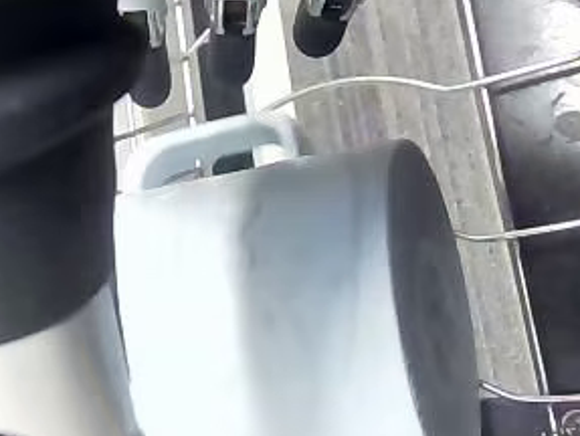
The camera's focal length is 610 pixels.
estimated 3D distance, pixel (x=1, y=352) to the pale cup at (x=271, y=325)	8 centimetres
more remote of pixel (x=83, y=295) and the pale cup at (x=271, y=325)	the pale cup at (x=271, y=325)
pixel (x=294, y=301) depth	13 centimetres
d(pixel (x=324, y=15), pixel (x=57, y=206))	14 centimetres
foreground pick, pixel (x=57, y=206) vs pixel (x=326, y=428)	pixel (x=57, y=206)
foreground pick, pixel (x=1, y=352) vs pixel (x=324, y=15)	pixel (x=1, y=352)
